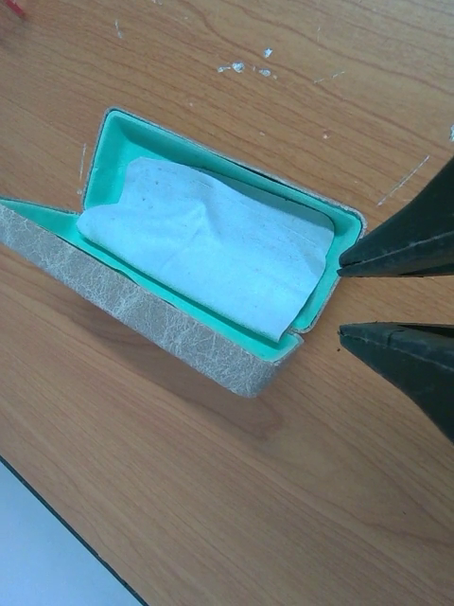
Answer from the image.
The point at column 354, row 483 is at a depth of 205 millimetres.
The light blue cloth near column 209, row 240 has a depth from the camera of 208 millimetres.
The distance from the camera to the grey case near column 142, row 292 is 144 millimetres.
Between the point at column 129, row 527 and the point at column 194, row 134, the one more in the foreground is the point at column 194, row 134.
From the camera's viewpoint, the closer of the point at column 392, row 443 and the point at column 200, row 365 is the point at column 200, row 365.
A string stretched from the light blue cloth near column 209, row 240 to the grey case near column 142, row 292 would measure 75 millimetres.
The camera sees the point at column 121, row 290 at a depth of 147 millimetres.
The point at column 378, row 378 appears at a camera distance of 191 millimetres.
